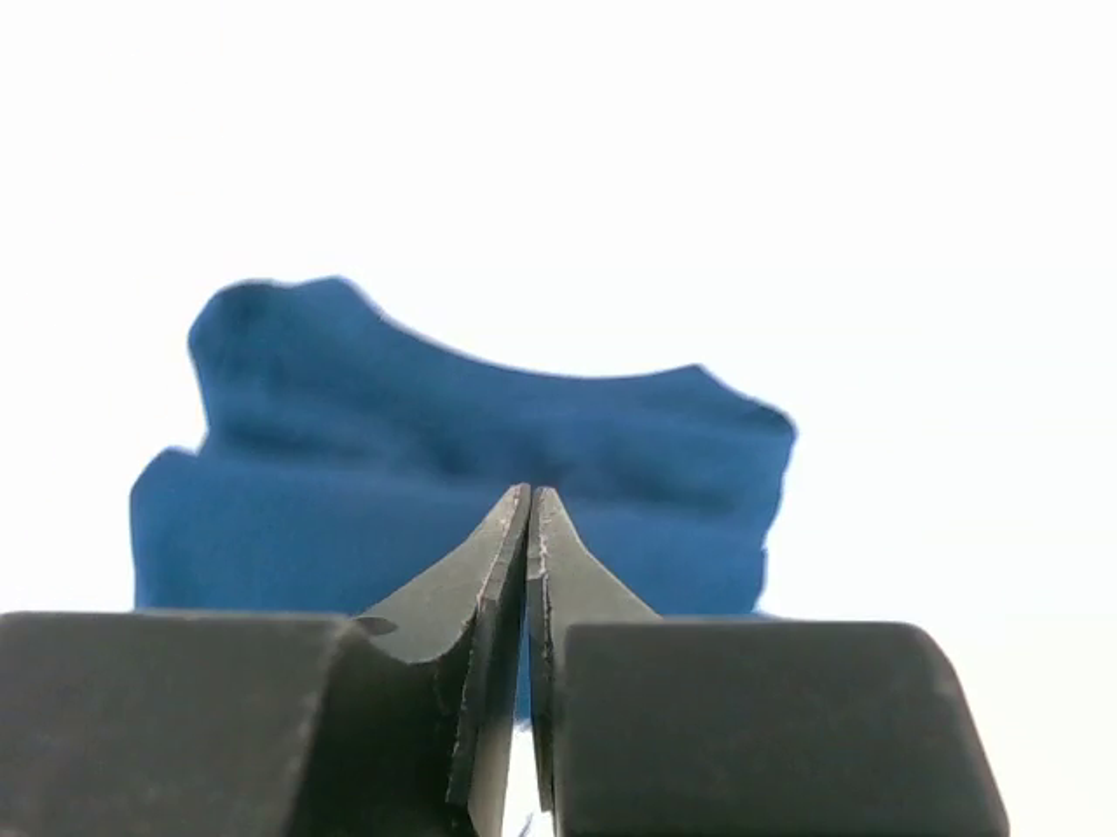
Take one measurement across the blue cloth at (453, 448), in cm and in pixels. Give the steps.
Physical size ≈ 21.0 cm
Edge pixels: (204, 442), (787, 457)
Size in the image = √((787 - 204)² + (457 - 442)²) = 583 px
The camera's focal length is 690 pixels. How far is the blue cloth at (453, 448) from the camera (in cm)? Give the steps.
Depth = focal length × physical size / size in the image = 690 × 21.0 / 583 = 24.9 cm
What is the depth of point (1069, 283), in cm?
27.6
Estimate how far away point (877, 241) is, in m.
0.27
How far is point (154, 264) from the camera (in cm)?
24.7
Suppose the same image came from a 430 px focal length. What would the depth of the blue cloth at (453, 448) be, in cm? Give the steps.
Depth = focal length × physical size / size in the image = 430 × 21.0 / 583 = 15.5 cm
